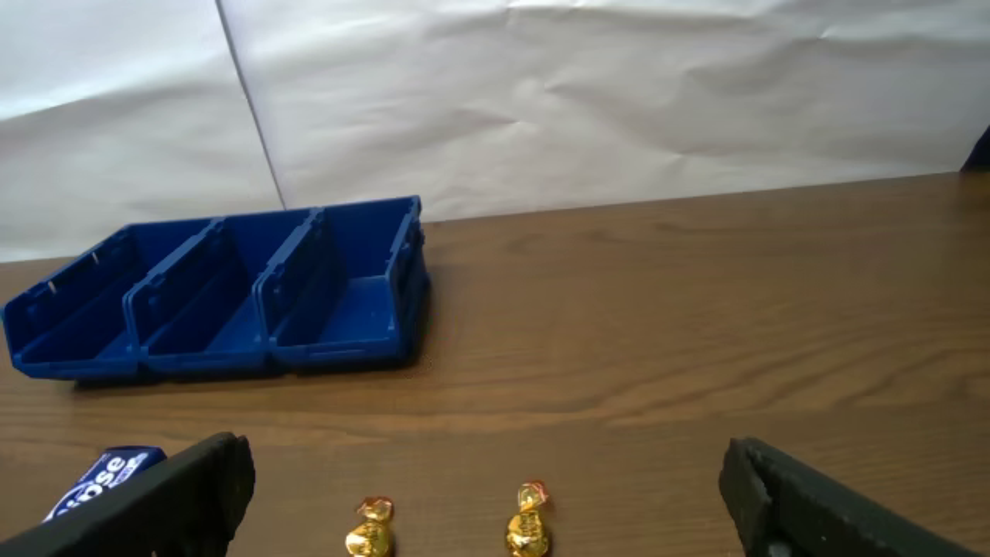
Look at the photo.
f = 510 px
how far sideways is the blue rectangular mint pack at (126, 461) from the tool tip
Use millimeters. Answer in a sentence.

The side-to-side move that centers the gripper on the blue rectangular mint pack at (126, 461) is 225 millimeters to the left.

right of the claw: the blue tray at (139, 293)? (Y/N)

N.

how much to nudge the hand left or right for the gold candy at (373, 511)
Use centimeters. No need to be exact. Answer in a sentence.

Relative to the jaws, the side-to-side position of the gold candy at (373, 511) is 7 centimeters to the left.

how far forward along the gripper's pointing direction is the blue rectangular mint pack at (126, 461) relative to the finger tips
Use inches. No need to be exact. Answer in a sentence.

Ignoring sideways offset, the blue rectangular mint pack at (126, 461) is ahead of the fingertips along the approach axis by 5 inches.

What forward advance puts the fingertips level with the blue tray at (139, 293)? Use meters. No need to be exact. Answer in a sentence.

The gripper's remaining advance to be level with the blue tray at (139, 293) is 0.25 meters.

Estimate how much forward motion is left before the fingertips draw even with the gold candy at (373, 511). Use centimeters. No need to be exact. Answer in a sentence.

Along the gripper's pointing direction, the gold candy at (373, 511) lies ahead of the fingertips by 11 centimeters.

